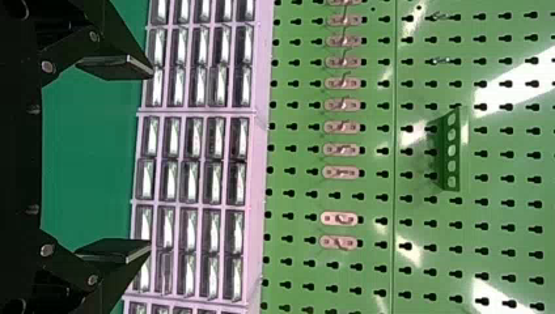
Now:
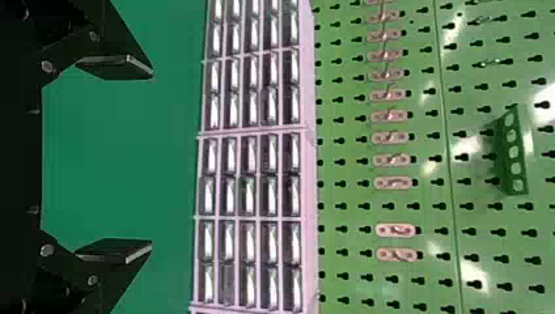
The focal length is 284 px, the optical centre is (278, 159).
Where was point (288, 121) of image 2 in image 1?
[238, 103]
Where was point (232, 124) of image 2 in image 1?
[176, 103]
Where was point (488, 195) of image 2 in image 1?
[426, 189]
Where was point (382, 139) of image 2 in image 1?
[334, 128]
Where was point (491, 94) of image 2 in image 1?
[438, 92]
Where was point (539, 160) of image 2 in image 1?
[472, 158]
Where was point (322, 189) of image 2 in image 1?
[271, 174]
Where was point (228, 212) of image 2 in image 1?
[168, 198]
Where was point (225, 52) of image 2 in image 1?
[172, 20]
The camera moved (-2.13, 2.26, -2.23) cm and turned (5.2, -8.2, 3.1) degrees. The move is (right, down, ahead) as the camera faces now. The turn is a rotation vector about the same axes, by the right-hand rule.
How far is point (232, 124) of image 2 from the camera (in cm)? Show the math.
Match in image 1: (176, 103)
Lens distortion: small
Corrected for the turn = (176, 103) rotated by (-5.2, 8.2, -3.1) degrees = (219, 135)
Parallax in x = 219 − 232 = -13 px
Pixels from centre = 219 − 278 = -59 px
Depth = (focal length × move right − pixels from centre × move ahead) ÷ parallax = (284 × (-2.13) − (-59) × (-2.23)) ÷ (-13) = (-604.92 − 131.57) ÷ (-13) = -736.49 ÷ (-13) = 56.7 cm
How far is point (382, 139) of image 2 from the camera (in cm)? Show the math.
Match in image 1: (334, 128)
Lens distortion: small
Corrected for the turn = (334, 128) rotated by (-5.2, 8.2, -3.1) degrees = (376, 149)
Parallax in y = 149 − 139 = 10 px
Pixels from centre = 149 − 159 = -10 px
Depth = (focal length × move down − pixels from centre × move ahead) ÷ parallax = (284 × 2.26 − (-10) × (-2.23)) ÷ 10 = (641.84 − 22.3) ÷ 10 = 619.54 ÷ 10 = 62.0 cm
